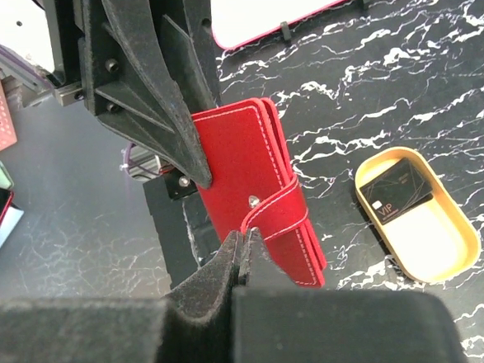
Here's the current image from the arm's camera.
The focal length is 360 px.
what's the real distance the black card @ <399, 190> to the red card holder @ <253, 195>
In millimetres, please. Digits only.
370
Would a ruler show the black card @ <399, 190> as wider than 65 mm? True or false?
True
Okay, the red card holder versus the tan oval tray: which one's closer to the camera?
red card holder
